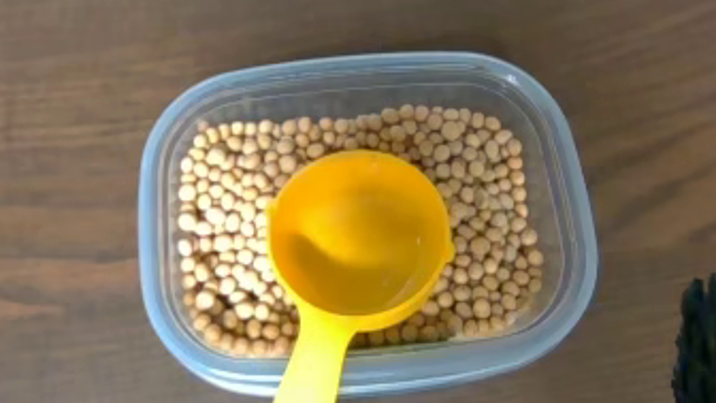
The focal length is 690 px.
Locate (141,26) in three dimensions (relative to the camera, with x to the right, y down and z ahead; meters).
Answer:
(-0.111, -0.090, 0.342)

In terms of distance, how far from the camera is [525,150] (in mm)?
278

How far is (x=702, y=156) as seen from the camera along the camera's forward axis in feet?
1.115

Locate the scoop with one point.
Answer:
[361,237]

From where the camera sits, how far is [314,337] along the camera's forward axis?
0.756 feet

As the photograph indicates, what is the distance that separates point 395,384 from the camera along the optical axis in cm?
23.9

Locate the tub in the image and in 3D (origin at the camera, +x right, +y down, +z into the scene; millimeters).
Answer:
[570, 214], at (76, 4, 256)

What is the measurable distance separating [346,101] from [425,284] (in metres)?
0.083

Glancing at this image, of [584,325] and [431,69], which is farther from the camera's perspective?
[584,325]

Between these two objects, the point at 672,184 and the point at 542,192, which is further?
the point at 672,184

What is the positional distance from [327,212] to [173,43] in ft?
0.468

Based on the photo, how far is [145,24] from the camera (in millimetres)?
343

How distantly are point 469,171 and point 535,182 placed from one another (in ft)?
0.083

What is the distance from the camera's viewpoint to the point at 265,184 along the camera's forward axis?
10.67 inches

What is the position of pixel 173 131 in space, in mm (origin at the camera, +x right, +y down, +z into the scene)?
(-70, -27, 255)

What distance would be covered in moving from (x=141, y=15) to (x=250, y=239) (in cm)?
15.1

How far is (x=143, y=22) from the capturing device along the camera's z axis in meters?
0.343

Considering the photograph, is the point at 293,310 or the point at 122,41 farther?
the point at 122,41

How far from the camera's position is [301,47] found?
1.128ft
